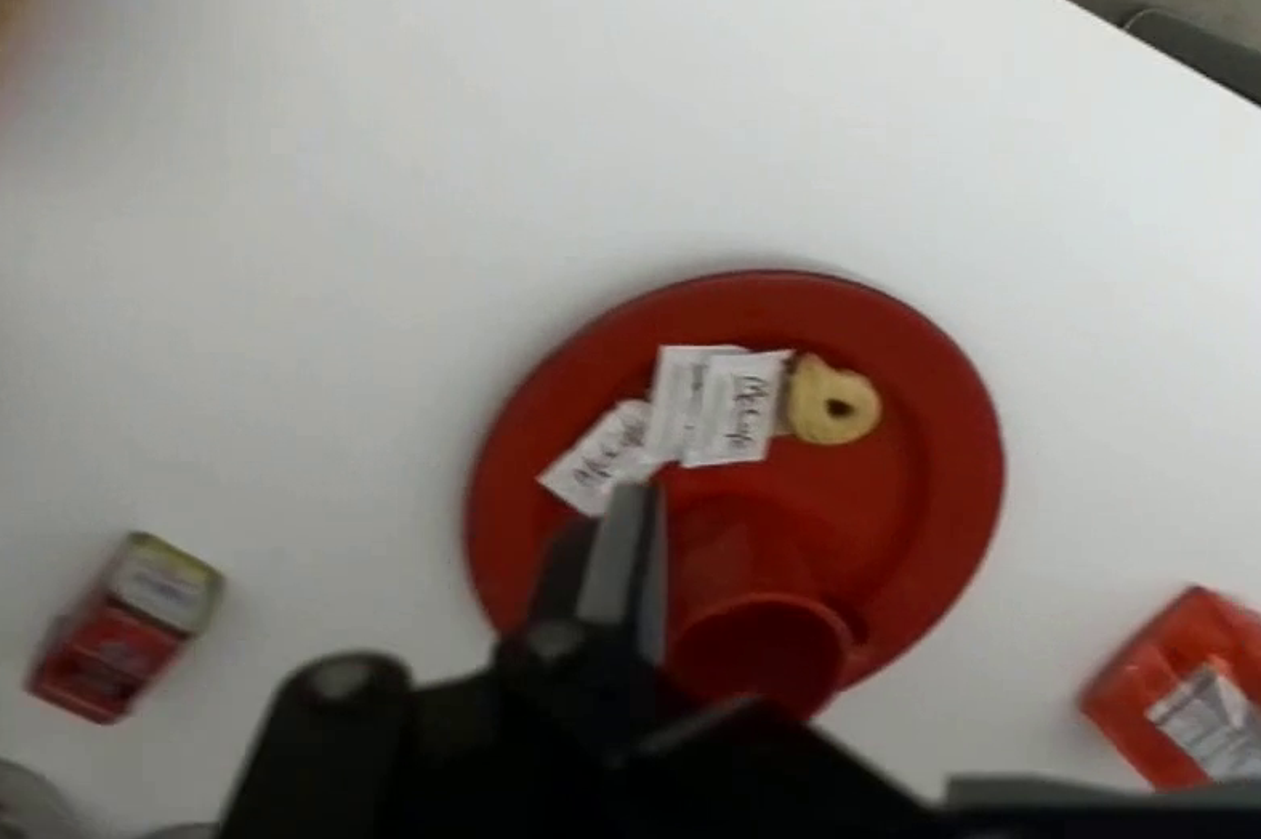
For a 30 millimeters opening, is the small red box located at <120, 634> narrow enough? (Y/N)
N.
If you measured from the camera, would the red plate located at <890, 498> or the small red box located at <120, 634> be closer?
That's the small red box.
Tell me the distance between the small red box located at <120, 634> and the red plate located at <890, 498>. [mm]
Straight line: 359 millimeters.
